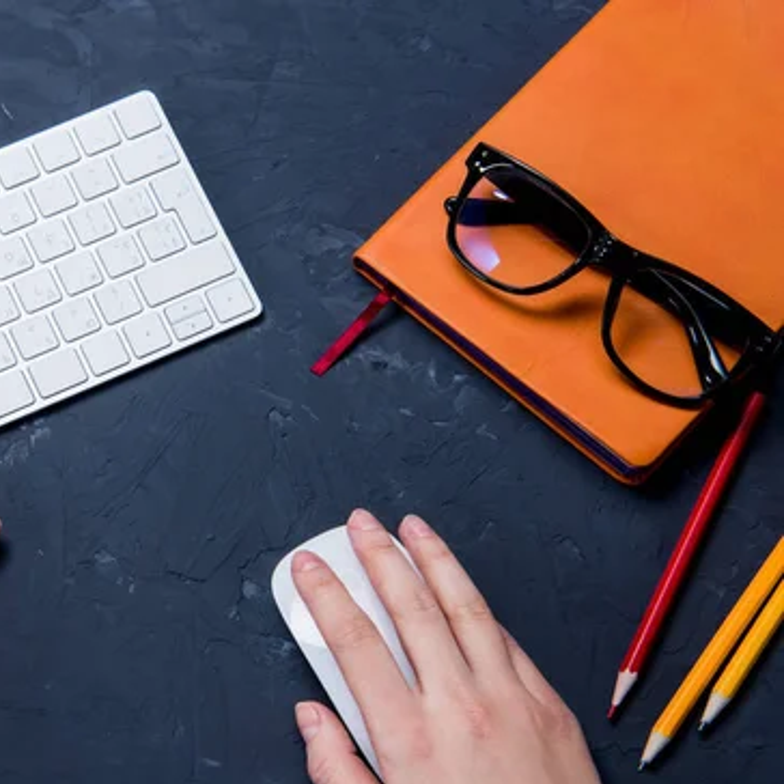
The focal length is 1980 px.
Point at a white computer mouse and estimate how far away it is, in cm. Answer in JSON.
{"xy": [311, 634], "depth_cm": 80.7}
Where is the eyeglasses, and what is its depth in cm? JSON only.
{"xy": [638, 300], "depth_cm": 81.9}
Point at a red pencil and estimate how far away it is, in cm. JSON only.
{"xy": [683, 552], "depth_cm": 81.7}
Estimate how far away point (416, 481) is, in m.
0.835
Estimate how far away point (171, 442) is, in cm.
83.7
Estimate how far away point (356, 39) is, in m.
0.882
